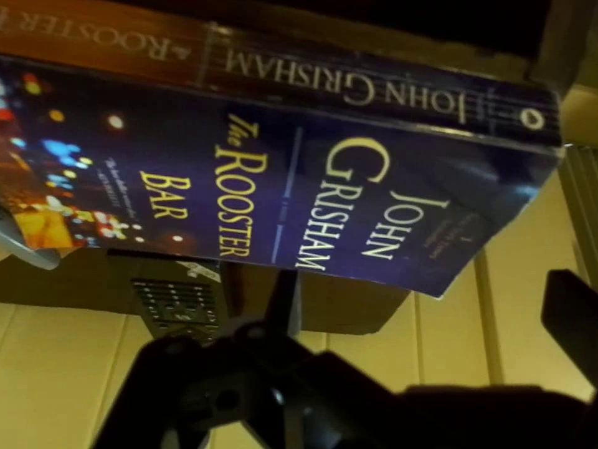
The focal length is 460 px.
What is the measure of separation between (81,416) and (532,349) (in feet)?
1.241

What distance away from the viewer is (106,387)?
35.0cm

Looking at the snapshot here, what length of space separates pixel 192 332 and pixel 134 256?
9.3cm

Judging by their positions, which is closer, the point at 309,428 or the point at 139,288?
the point at 309,428

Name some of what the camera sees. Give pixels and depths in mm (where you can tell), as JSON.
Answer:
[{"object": "black remote", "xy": [178, 297], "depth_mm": 256}, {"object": "book", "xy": [286, 187]}]

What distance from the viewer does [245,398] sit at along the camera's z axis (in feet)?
0.382

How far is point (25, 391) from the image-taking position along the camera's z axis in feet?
1.125

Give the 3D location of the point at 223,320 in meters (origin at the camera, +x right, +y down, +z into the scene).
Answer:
(-0.045, 0.058, 0.280)

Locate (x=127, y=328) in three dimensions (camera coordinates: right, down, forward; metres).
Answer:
(-0.135, 0.082, 0.375)

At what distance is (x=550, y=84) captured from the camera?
0.481 ft

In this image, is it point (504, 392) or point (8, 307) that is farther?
point (8, 307)

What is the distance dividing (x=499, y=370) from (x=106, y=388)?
1.059 ft

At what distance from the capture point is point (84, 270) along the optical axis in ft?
0.968

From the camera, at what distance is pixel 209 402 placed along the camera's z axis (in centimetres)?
11.2

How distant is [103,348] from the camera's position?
1.196 feet

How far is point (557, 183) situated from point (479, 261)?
0.185m

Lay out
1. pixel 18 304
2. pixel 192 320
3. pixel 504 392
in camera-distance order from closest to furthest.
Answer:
pixel 504 392, pixel 192 320, pixel 18 304

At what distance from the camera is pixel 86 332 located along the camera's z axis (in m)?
0.369
